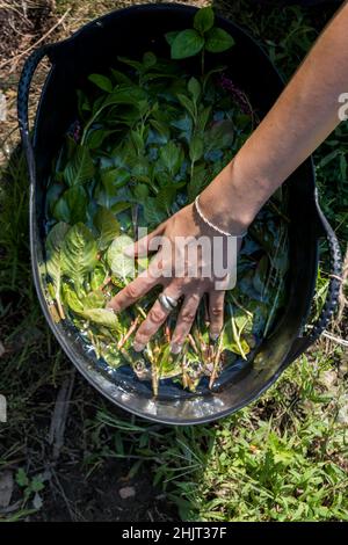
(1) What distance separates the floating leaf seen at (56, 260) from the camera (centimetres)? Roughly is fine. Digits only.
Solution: 122
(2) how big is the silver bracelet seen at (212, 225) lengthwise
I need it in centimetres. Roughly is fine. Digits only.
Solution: 6
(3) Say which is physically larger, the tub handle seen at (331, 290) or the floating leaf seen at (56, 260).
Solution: tub handle
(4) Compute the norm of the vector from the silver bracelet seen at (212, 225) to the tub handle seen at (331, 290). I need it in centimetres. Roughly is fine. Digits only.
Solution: 15
